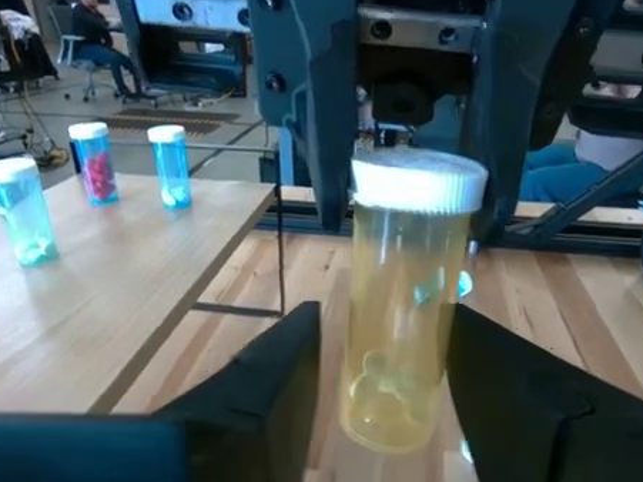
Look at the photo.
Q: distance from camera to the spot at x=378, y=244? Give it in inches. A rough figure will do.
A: Its depth is about 4 inches.
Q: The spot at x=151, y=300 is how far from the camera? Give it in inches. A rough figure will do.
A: Roughly 10 inches from the viewpoint.
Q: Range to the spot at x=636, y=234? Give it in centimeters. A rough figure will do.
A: Approximately 61 centimeters.
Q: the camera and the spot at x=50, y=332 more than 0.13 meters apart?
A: yes
